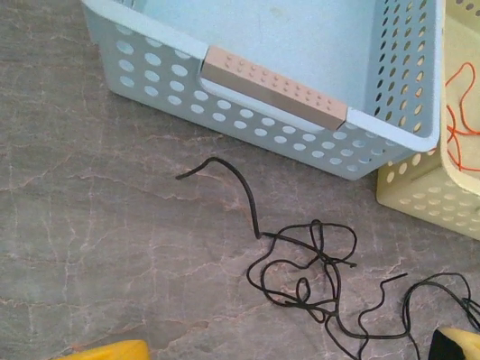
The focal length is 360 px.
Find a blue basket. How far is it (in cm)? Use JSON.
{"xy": [347, 116], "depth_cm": 19.4}
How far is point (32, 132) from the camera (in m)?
0.208
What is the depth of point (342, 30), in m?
0.332
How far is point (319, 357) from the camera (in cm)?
23.7
